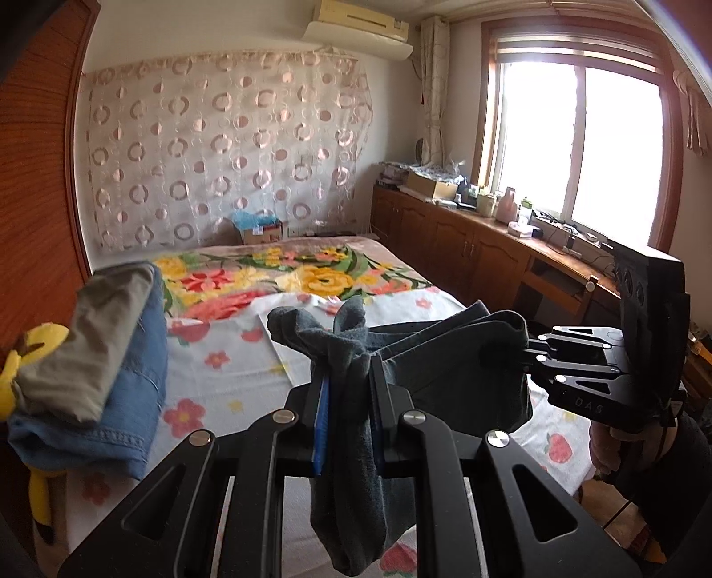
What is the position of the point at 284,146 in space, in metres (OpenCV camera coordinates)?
(-0.465, -1.111, 1.733)

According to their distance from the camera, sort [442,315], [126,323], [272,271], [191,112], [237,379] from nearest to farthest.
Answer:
[126,323] → [237,379] → [442,315] → [272,271] → [191,112]

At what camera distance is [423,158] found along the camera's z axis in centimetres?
194.4

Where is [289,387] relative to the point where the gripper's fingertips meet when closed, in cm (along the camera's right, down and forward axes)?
(-7.1, 6.9, 18.4)

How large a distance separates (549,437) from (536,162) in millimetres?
1834

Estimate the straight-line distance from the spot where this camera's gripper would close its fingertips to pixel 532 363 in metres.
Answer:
0.108

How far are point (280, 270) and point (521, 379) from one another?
1.121 m

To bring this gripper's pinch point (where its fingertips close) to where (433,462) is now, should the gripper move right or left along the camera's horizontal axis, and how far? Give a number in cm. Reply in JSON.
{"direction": "right", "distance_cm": 2.1}

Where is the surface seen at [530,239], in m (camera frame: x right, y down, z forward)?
(1.000, -0.336, 1.257)

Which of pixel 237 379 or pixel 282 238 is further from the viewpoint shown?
pixel 282 238

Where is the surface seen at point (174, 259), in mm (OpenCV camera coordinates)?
(-841, -194, 1125)

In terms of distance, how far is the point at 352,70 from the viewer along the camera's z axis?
1.567 m

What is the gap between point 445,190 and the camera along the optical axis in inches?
67.96

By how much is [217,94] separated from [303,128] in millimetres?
696

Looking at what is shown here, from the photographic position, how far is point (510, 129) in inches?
55.62

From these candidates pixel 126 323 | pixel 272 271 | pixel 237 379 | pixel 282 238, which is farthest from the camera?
pixel 282 238

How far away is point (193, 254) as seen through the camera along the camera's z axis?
1197 mm

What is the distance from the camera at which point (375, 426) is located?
7.5 cm

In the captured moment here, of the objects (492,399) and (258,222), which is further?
(258,222)

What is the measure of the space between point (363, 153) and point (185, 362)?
84.41 inches

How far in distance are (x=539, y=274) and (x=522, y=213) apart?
0.489 metres

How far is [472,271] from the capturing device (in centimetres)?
152.4

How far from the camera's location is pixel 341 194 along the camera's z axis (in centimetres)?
211.6

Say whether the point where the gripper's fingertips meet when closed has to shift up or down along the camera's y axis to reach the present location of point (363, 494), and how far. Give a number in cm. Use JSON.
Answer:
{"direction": "down", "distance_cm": 4.0}

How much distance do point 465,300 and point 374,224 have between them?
1095 mm

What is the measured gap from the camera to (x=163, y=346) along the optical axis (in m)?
0.252

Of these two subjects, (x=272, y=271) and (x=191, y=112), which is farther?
(x=191, y=112)
